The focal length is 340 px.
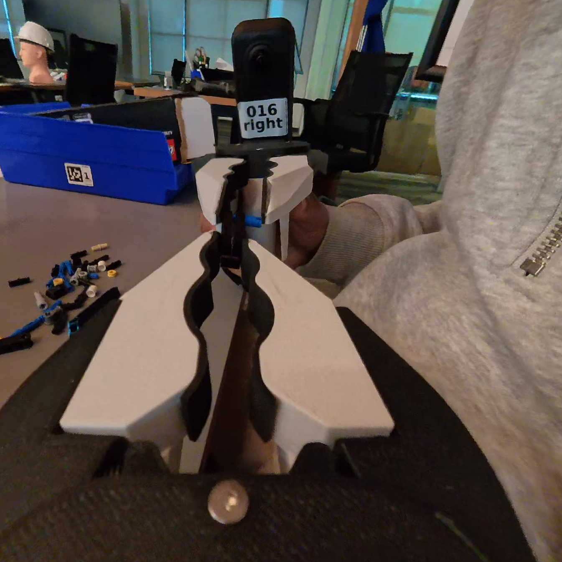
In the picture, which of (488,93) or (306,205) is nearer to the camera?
(488,93)

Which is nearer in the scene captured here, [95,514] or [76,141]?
[95,514]

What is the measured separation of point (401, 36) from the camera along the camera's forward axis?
174.33 inches

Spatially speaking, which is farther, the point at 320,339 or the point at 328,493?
the point at 320,339

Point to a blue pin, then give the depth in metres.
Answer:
(252, 219), 0.169 metres

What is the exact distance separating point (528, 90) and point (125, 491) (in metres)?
0.176

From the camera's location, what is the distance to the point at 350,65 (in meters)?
2.192

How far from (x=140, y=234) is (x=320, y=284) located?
218mm

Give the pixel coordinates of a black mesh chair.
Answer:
[360,114]

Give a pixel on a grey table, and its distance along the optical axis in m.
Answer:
(41, 218), 0.376 m

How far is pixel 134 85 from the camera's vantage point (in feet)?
11.213

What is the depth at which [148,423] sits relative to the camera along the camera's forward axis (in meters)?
0.062

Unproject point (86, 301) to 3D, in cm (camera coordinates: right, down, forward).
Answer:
(-16.4, 1.7, 25.9)

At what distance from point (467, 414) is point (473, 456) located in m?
0.092

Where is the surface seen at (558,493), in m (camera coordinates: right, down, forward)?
(0.080, 0.062, 0.115)

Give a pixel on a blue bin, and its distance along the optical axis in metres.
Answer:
(93, 153), 0.425 metres

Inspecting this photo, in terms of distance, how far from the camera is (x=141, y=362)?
7.3 cm

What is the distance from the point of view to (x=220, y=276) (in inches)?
12.79

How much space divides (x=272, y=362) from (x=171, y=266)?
5.0cm

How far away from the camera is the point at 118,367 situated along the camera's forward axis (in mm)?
71

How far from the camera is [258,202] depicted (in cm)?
23.0
